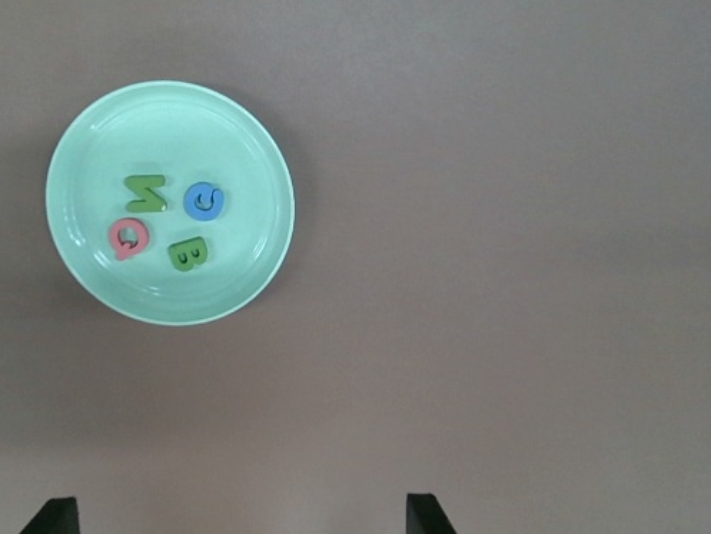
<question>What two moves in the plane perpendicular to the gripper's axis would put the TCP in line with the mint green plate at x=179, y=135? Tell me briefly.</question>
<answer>Move 2.6 in left and 6.3 in up.</answer>
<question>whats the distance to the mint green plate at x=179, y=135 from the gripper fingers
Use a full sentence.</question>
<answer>Distance from the claw tips to the mint green plate at x=179, y=135 is estimated at 13.7 in.</answer>
